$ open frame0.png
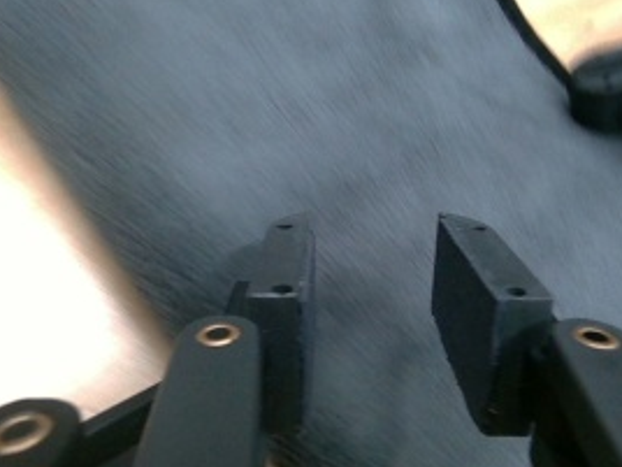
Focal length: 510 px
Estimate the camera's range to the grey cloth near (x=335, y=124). Its depth is about 5.8 inches.
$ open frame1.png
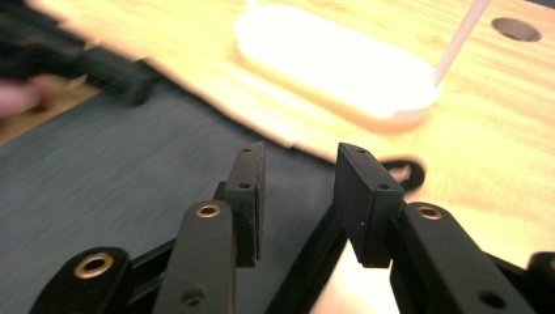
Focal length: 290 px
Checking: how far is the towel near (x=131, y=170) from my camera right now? 6.6 inches or so.
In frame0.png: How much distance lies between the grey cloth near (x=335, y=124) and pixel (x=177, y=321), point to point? I'd say 3.0 inches.
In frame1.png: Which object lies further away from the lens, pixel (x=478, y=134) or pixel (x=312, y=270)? Farther: pixel (x=478, y=134)
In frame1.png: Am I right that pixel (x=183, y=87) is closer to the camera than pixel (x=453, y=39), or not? no
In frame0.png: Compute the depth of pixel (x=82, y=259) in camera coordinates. Depth: 4.6 inches.
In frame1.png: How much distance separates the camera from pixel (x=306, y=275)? Approximately 5.1 inches.
